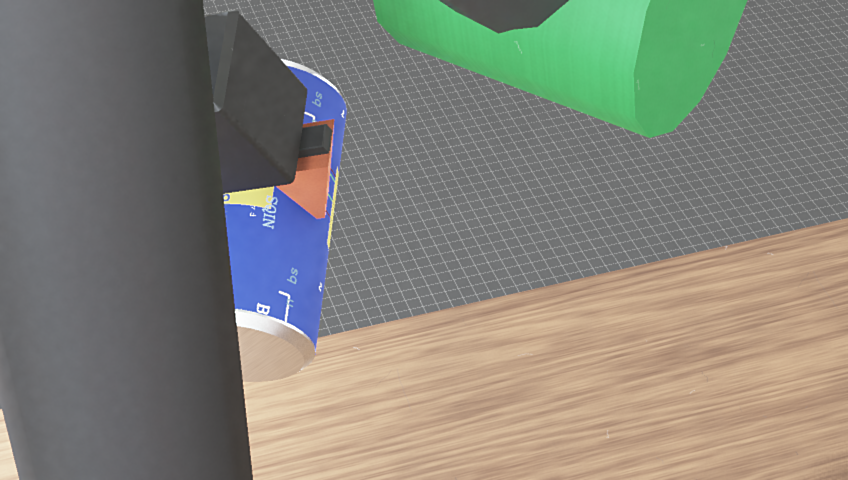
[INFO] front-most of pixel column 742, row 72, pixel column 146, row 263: pixel column 146, row 263
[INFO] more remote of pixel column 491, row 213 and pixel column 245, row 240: pixel column 491, row 213
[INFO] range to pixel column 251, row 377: 27 inches
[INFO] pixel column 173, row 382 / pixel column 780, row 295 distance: 23 inches
